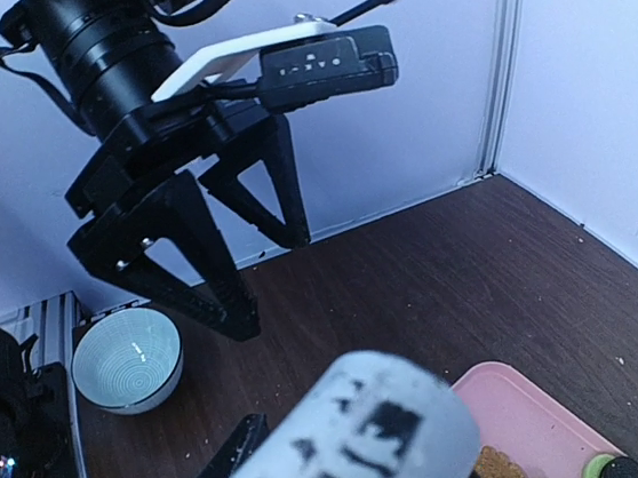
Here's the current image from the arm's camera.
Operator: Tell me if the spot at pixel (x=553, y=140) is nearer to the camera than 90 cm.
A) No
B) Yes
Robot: B) Yes
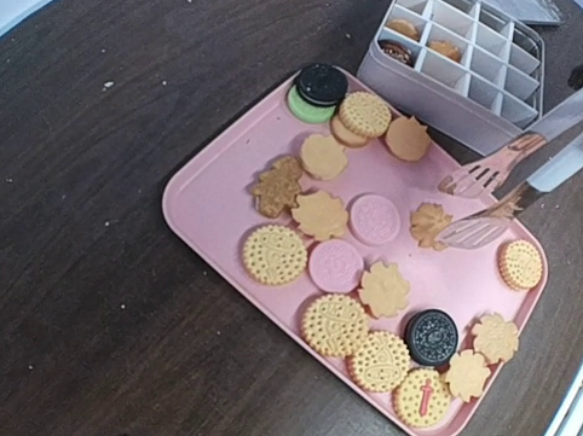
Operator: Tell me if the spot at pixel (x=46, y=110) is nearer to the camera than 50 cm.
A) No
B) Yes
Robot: B) Yes
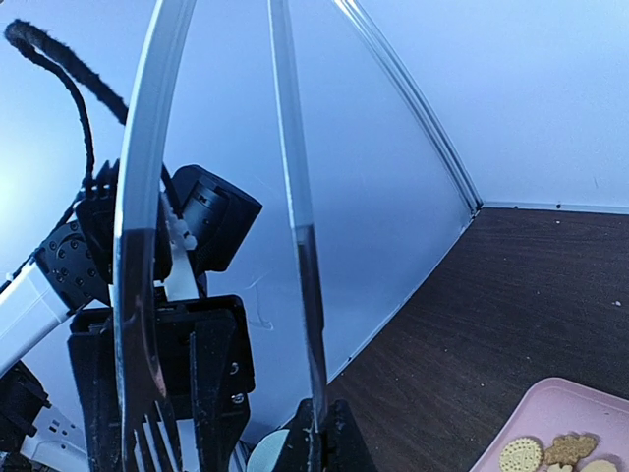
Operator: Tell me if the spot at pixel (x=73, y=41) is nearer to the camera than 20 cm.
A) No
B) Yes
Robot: A) No
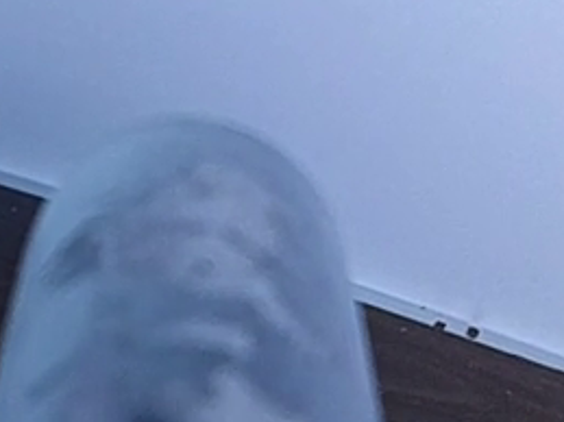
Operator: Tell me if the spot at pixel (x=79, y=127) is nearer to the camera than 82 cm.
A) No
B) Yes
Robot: B) Yes
